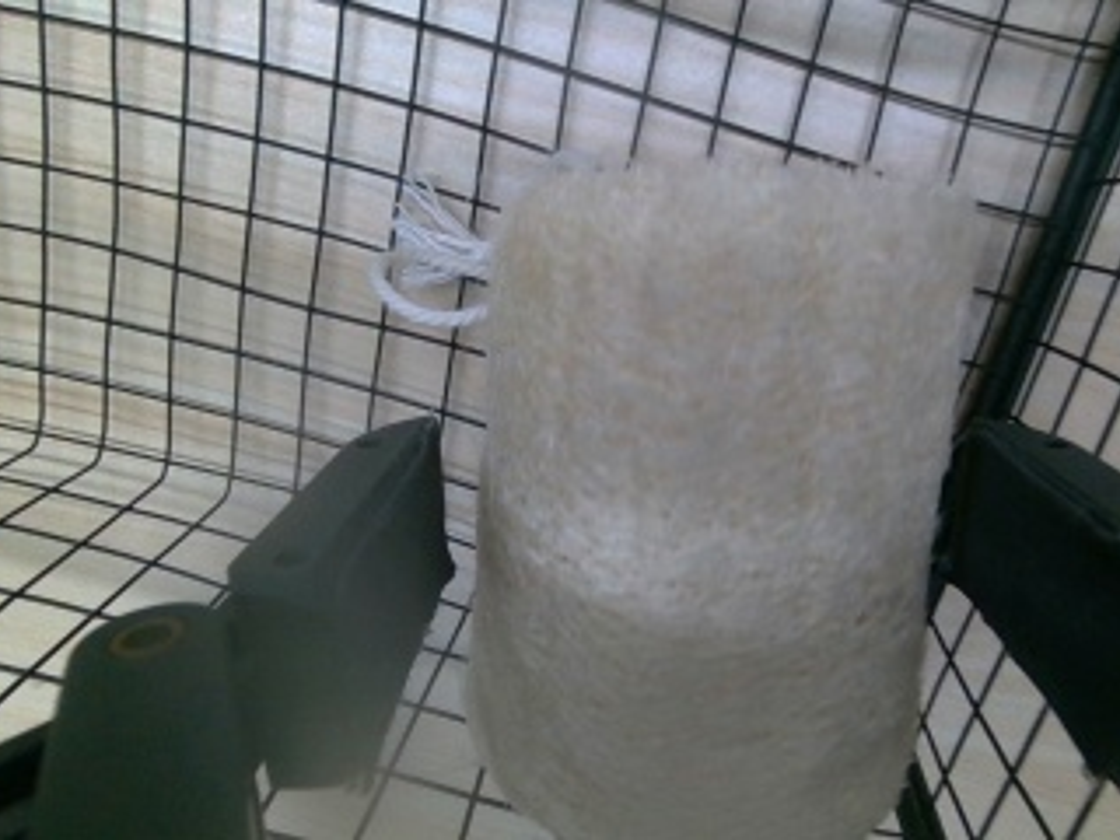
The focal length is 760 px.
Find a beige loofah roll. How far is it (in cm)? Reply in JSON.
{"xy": [729, 299], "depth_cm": 6.5}
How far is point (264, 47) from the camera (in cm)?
12.7
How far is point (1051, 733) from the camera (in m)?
0.156
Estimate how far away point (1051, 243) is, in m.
0.123
